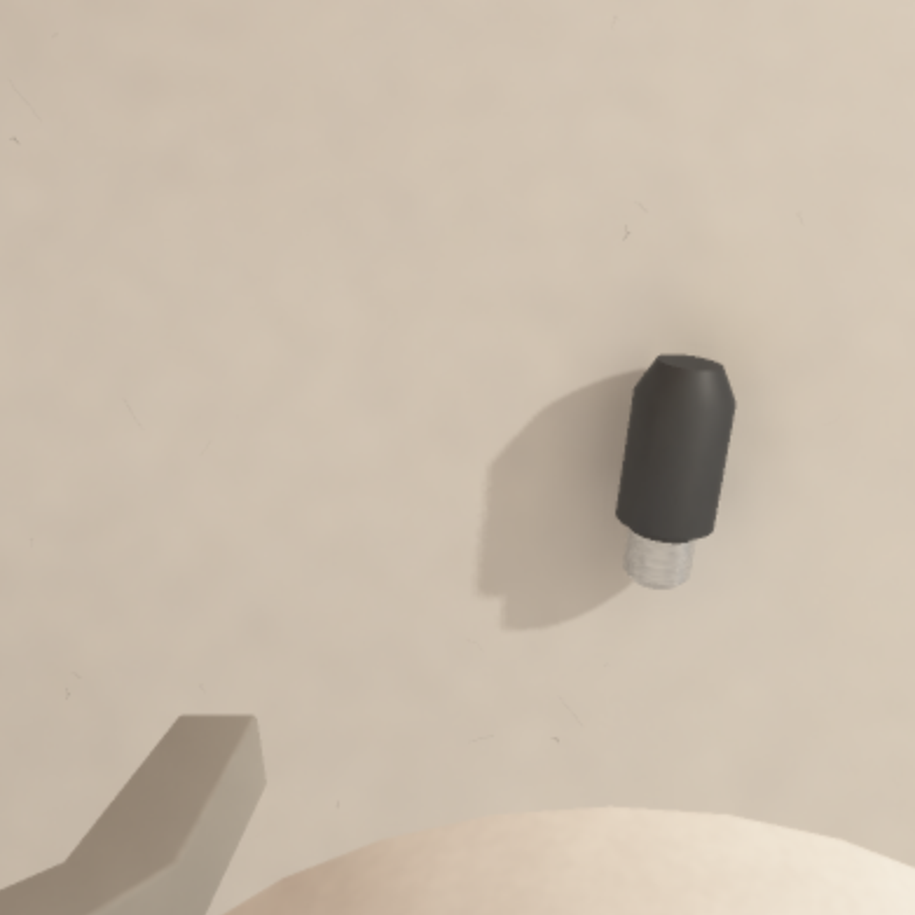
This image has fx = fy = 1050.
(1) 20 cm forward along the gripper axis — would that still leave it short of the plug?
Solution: No
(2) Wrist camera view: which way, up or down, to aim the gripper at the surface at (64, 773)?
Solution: Down
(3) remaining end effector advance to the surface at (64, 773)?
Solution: 12.1 cm
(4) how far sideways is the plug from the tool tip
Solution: Right 1.3 cm
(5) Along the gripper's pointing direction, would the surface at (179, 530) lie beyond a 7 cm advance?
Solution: Yes
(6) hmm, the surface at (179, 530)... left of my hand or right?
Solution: Left
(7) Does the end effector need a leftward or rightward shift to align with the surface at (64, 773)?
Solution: Left
